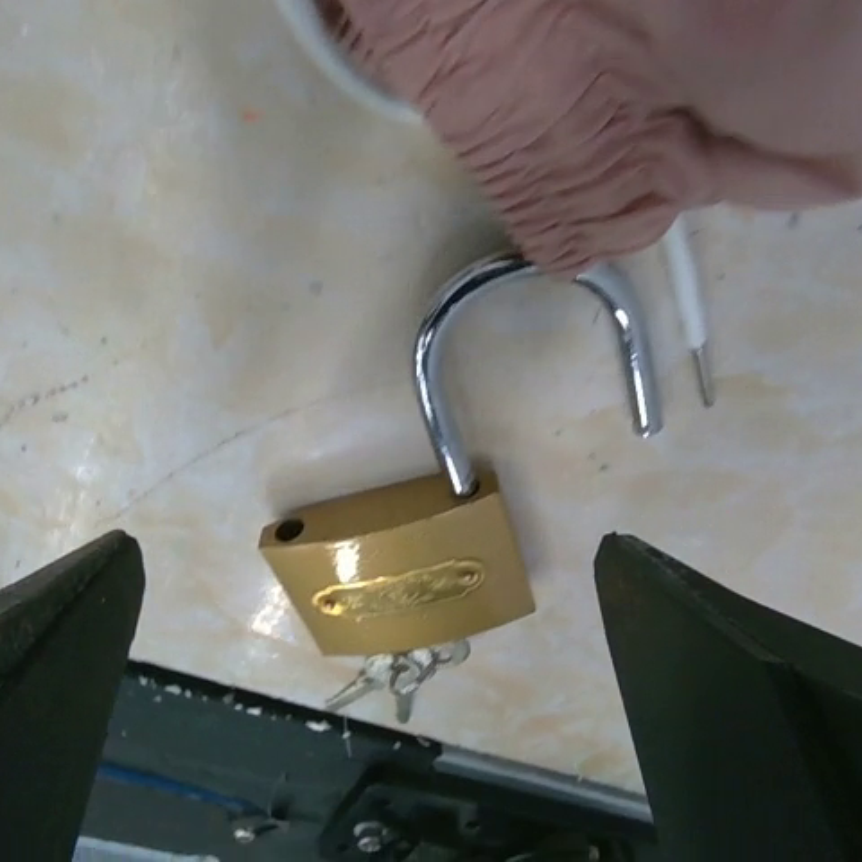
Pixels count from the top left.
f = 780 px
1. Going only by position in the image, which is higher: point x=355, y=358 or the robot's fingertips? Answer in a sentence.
Point x=355, y=358 is higher in the image.
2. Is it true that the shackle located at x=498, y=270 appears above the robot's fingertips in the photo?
Yes.
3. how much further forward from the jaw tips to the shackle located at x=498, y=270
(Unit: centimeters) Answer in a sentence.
In the pointing direction, the distance still to close between the jaws and the shackle located at x=498, y=270 is 6 centimeters.
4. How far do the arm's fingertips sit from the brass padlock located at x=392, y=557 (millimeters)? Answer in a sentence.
The separation between the fingertips and the brass padlock located at x=392, y=557 measures 59 millimeters.
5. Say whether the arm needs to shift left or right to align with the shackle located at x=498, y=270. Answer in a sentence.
Relative to my fingers, the shackle located at x=498, y=270 is on my right.
